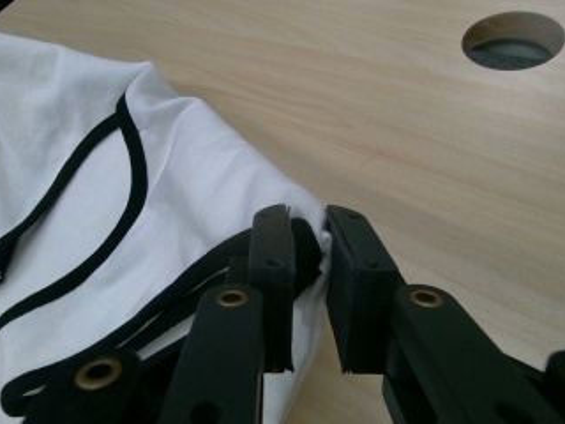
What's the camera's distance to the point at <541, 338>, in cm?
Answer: I'd estimate 14.3 cm.
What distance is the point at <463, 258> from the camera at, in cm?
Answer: It's roughly 16.5 cm from the lens.
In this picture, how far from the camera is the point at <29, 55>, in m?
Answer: It's 0.237 m away.
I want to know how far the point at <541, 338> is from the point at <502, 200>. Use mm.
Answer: My estimate is 60 mm.
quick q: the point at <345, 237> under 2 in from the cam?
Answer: nope
